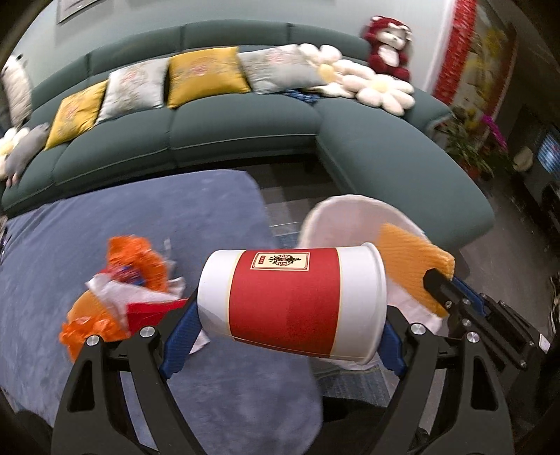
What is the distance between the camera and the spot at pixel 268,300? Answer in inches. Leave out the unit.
3.5
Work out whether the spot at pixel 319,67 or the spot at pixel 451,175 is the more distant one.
spot at pixel 319,67
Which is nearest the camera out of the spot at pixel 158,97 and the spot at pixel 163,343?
spot at pixel 163,343
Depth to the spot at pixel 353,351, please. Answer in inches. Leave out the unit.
3.2
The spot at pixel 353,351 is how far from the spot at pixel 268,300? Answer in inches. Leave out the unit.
1.8
